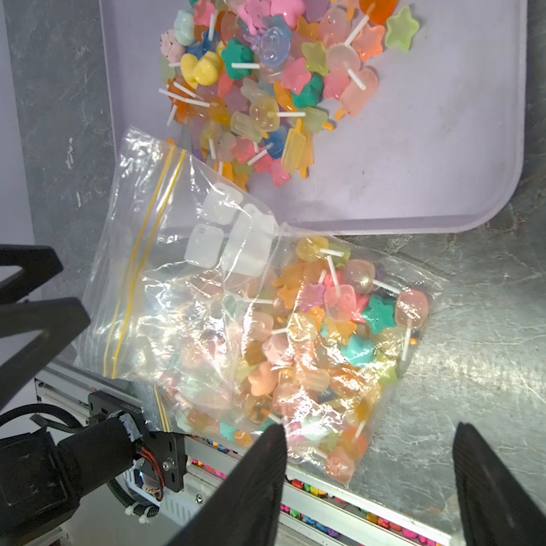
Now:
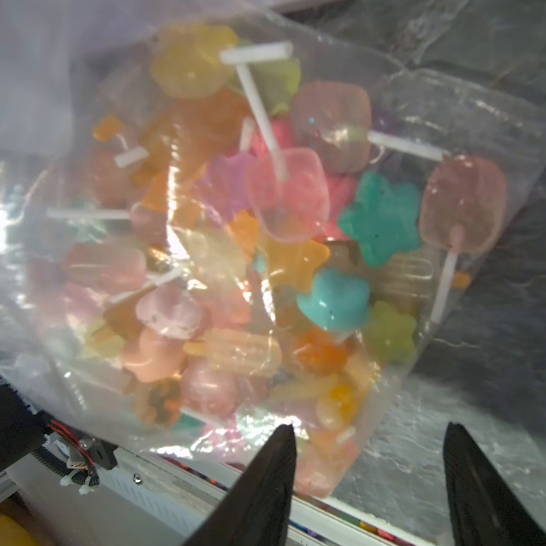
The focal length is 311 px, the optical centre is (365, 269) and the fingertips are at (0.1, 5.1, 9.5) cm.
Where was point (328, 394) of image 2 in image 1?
[352, 403]
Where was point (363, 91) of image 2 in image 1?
[371, 263]
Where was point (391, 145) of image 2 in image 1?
[380, 285]
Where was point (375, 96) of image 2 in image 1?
[377, 265]
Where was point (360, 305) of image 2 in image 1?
[370, 353]
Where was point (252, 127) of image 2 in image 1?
[325, 274]
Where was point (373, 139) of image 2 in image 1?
[374, 282]
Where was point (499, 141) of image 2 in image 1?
[425, 285]
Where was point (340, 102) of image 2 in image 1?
[363, 267]
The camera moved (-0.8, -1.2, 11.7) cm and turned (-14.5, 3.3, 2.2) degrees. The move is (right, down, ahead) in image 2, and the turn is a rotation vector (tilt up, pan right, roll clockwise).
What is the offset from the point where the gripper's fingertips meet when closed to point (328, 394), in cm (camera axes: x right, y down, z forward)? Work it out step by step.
In image 1: (352, 403)
Lens distortion: small, but non-square pixels can throw off triangulation
Depth ≈ 11.1 cm
Right of the camera ≈ -1.3 cm
Down from the camera ≈ 4.2 cm
Offset = (right, down, depth) − fingertips = (-1.3, 4.2, 11.1) − (0.1, 5.1, 9.5) = (-1.4, -0.9, 1.6) cm
Between the fingers? no
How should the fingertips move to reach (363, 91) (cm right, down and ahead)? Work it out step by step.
In image 1: (371, 263)
Lens distortion: small, but non-square pixels can throw off triangulation
Depth ≈ 8.2 cm
Right of the camera ≈ 0.0 cm
Down from the camera ≈ -4.4 cm
Offset = (right, down, depth) − fingertips = (0.0, -4.4, 8.2) − (0.1, 5.1, 9.5) = (-0.1, -9.5, -1.3) cm
Between the fingers? no
